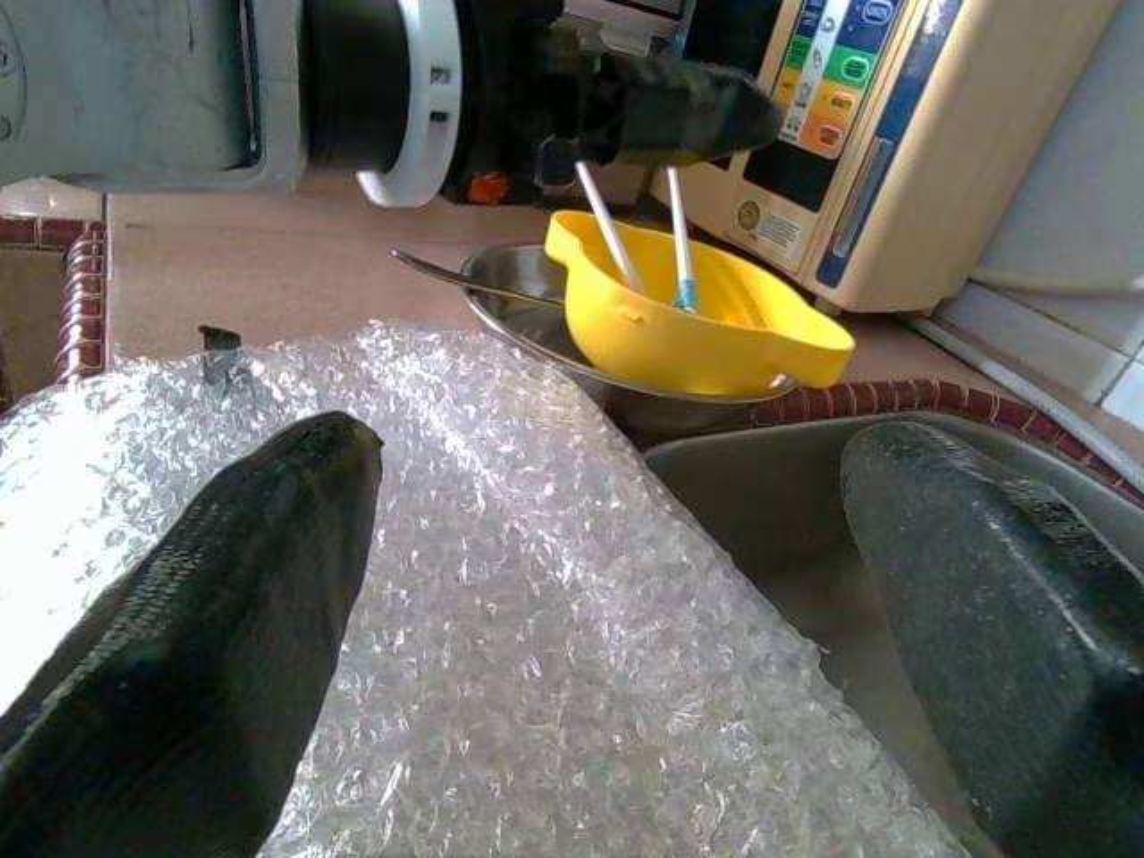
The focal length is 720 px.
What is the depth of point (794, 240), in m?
0.466
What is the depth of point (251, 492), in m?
0.072
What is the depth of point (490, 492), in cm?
21.2
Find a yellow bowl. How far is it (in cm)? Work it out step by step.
Location: (753, 335)
Edges: (567, 288), (848, 358)
Size in the image = √((848 − 567)² + (358 − 288)²) = 290 px
Physical size ≈ 11.7 cm
Distance from the camera = focal length × physical size / size in the image = 720 × 11.7 / 290 = 29.0 cm
